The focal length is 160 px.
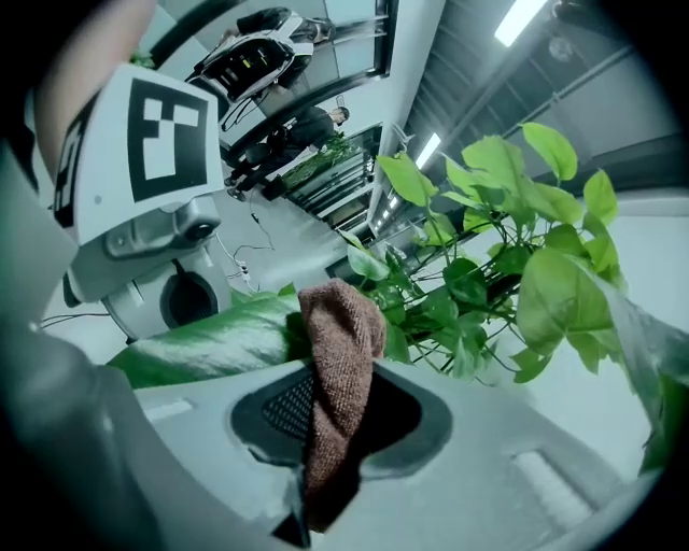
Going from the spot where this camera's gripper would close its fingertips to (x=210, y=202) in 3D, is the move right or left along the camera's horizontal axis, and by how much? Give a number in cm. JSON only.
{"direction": "left", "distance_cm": 7.6}

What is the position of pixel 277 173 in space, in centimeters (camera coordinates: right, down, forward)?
(-118.9, -179.2, 246.1)

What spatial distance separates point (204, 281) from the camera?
0.10 m

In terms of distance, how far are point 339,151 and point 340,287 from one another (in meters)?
2.80

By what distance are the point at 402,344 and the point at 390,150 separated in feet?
15.28

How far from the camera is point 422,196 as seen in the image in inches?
15.42

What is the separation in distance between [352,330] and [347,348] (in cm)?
1.0

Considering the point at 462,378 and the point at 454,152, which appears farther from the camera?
the point at 454,152

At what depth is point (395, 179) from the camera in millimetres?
405

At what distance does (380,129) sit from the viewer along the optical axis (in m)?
2.59

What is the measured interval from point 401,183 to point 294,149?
206.7 cm

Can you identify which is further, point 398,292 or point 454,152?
point 454,152

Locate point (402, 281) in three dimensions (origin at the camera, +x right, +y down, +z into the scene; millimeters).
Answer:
(113, 11, 315)

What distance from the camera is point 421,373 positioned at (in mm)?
71

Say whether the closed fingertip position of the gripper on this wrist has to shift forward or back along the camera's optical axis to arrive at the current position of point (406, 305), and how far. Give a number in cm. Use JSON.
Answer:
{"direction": "forward", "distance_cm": 19.4}

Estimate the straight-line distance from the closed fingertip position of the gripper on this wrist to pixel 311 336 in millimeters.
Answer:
22

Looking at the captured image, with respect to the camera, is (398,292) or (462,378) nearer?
(462,378)

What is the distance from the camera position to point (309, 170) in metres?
2.42

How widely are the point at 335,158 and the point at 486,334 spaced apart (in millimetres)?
2853

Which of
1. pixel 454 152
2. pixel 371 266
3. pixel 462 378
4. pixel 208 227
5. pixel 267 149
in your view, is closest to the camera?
pixel 208 227

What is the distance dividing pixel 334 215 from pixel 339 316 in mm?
4436

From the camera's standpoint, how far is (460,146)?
1927mm

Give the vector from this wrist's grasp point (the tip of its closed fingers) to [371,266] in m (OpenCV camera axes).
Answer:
(0.055, -0.070, 0.182)

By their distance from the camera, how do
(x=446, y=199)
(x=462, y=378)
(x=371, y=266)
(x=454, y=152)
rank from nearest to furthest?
(x=462, y=378)
(x=371, y=266)
(x=454, y=152)
(x=446, y=199)

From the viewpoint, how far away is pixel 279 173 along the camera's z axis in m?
2.47

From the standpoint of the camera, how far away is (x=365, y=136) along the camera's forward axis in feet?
8.70

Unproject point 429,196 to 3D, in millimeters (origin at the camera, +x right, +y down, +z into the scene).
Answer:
(220, -210, 377)
